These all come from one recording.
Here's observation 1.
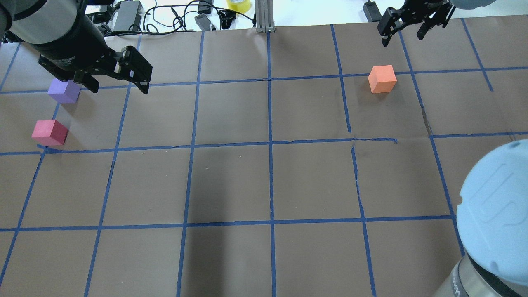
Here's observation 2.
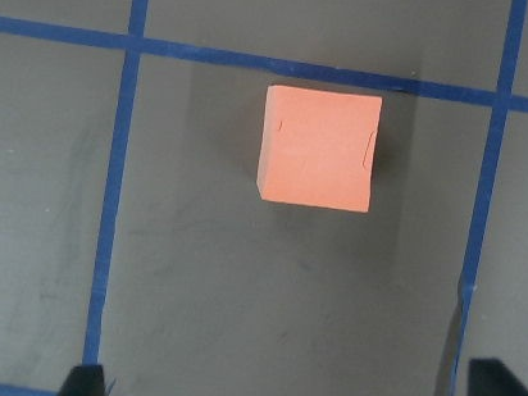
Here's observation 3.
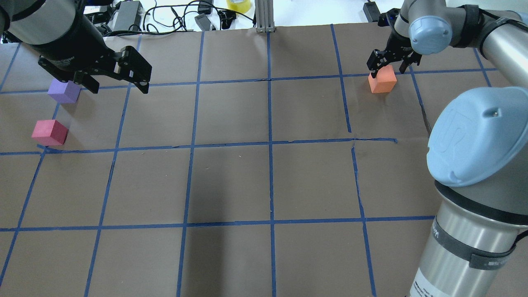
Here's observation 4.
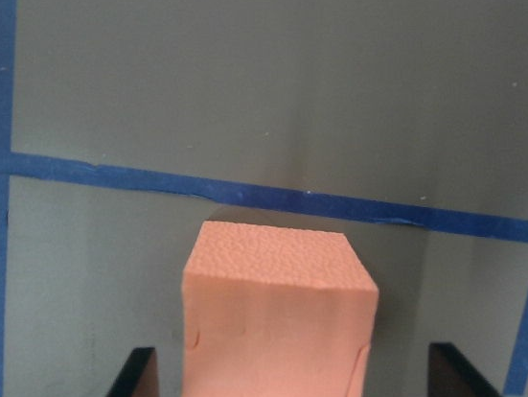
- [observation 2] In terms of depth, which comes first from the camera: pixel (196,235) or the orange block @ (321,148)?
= orange block @ (321,148)
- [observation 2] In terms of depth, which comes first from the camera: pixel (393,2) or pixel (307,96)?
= pixel (307,96)
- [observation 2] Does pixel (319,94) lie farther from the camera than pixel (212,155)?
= no
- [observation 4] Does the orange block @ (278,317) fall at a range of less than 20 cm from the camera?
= yes
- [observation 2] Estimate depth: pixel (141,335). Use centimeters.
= 39.3
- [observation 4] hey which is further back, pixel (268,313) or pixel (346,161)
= pixel (346,161)
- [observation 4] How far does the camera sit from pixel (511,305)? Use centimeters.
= 19.6
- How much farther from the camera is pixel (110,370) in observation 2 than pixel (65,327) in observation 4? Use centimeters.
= 20.0
